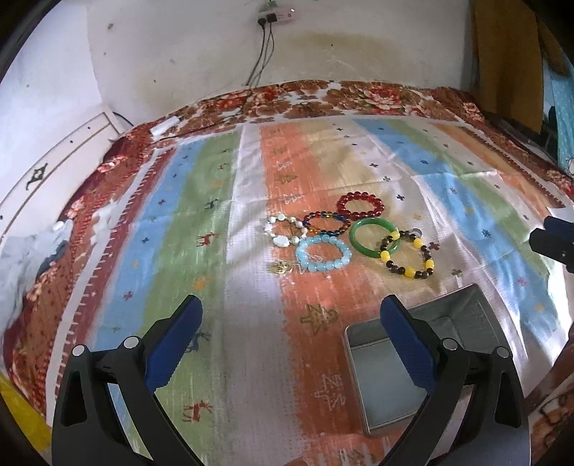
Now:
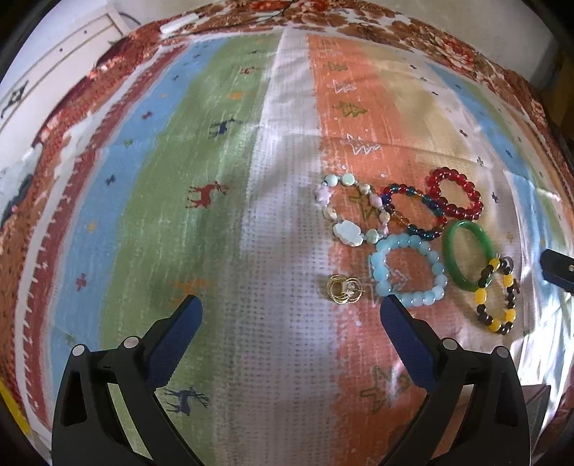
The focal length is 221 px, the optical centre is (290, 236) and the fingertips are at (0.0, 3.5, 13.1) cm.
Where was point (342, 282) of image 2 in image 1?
[280, 264]
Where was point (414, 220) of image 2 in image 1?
[325, 227]
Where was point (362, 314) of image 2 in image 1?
[294, 278]
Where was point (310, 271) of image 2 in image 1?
[262, 261]
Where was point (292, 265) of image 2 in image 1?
[252, 261]
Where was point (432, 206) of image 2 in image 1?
[339, 217]
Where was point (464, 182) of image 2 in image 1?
[367, 197]
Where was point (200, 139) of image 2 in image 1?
[199, 213]
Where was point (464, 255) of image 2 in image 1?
[369, 238]
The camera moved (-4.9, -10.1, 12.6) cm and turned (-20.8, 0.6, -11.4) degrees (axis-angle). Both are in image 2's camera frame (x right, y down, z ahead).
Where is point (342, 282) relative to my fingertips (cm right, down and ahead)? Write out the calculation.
Same point in image 1: (280, 264)
Lens distortion: small
Without the rotation = (280, 264) rotated by (20.8, -0.6, 11.4) degrees = (280, 180)
Parallax in y = 180 - 282 = -102 px
Pixels from centre = 180 - 236 = -56 px
Depth = (focal length × move down - pixels from centre × move ahead) / parallax = (221 × (-10.1) - (-56) × 12.6) / (-102) = (-2232.1 - (-705.6)) / (-102) = -1526.5 / (-102) = 15.0 cm
Right of the camera = (x - centre x) × depth / focal length = (342 - 290) × 15.0 / 221 = 3.5 cm
Down from the camera = (y - centre y) × depth / focal length = (282 - 236) × 15.0 / 221 = 3.1 cm
From the fingertips = (right, down, depth) - fingertips = (3.5, 3.1, 15.0) - (0.0, 3.5, 13.1) = (3.5, -0.4, 1.9) cm
Would the fingertips close on that exact spot? no
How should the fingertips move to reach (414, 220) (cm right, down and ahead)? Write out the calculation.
Same point in image 1: (325, 227)
Lens distortion: too large to triangulate
Estimated depth ≈ 17.4 cm
Right of the camera ≈ 11.0 cm
Down from the camera ≈ -1.4 cm
From the fingertips = (right, down, depth) - fingertips = (11.0, -1.4, 17.4) - (0.0, 3.5, 13.1) = (11.0, -4.9, 4.3) cm
Would the fingertips close on that exact spot? no
